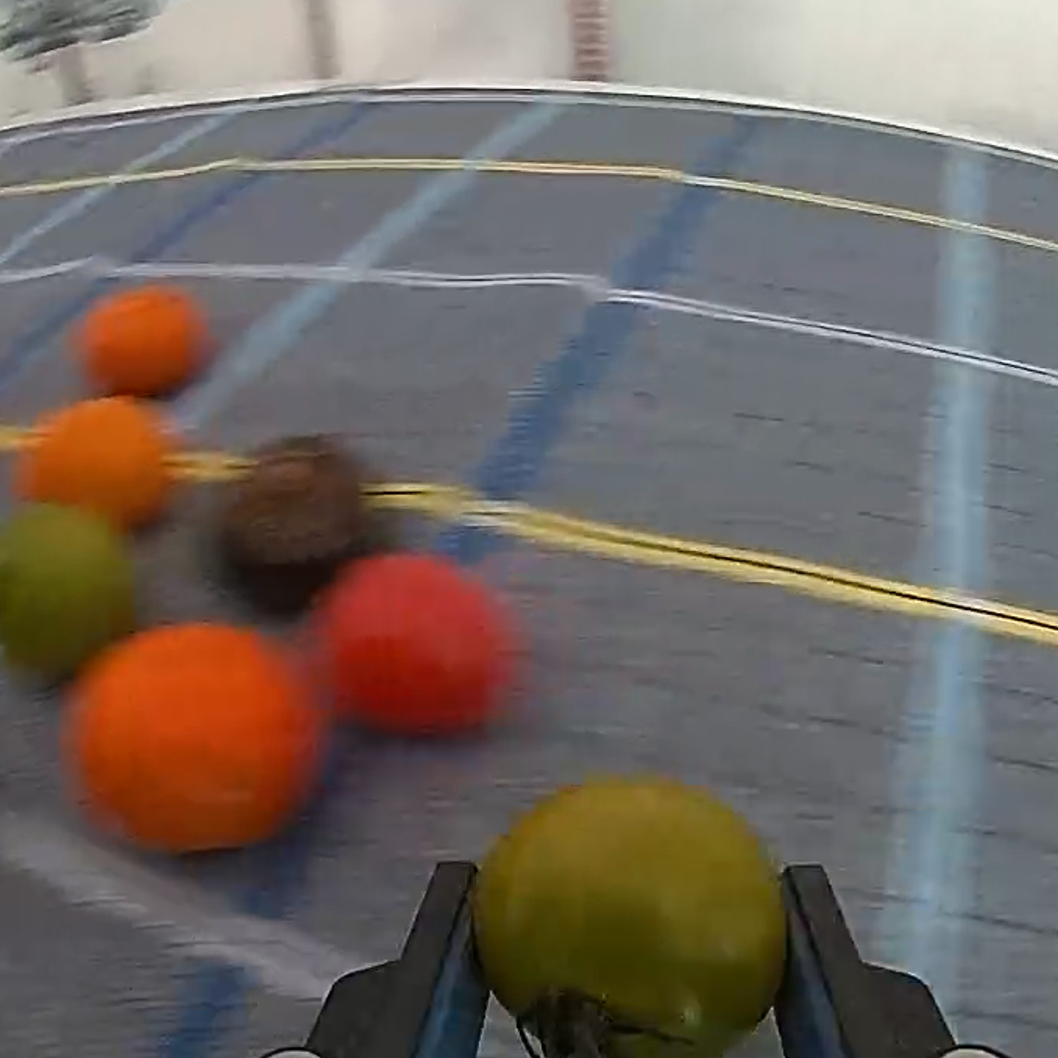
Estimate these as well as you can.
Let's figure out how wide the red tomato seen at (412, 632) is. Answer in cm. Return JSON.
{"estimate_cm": 3.4}
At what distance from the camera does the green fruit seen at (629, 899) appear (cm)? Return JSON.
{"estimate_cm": 10.0}
